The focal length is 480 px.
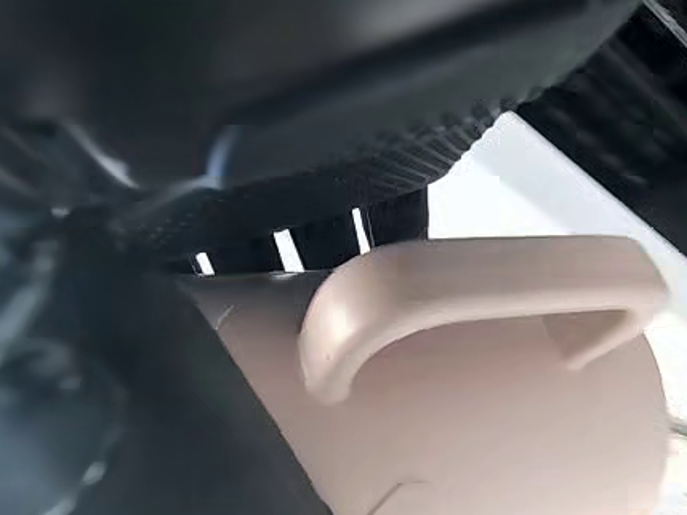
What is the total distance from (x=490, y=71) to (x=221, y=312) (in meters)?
0.057

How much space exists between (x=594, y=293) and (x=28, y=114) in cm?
8.2

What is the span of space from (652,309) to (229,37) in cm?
8.5

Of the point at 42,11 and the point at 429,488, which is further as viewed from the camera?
the point at 429,488

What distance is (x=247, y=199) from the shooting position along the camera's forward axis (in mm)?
76

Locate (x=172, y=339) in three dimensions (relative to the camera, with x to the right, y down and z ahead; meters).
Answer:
(-0.021, 0.010, 0.062)

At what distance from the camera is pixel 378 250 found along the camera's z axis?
77 mm

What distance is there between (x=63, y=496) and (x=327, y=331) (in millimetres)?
38

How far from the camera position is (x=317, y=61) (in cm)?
5.6

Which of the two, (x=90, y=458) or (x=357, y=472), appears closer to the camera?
(x=90, y=458)

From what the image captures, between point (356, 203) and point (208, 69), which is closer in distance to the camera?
point (208, 69)

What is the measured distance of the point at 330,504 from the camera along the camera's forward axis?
78mm

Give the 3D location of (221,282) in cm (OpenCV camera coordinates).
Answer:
(-2.3, 0.5, 9.6)

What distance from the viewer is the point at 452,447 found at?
87mm

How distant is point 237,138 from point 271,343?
0.037m

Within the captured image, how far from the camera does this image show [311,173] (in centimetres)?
7.4

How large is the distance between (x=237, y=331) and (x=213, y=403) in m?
0.023

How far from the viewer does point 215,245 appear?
0.282 feet

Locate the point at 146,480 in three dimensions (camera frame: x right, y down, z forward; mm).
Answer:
(-22, 25, 55)

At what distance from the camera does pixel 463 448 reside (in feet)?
0.289

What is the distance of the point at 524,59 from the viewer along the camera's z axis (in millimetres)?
63
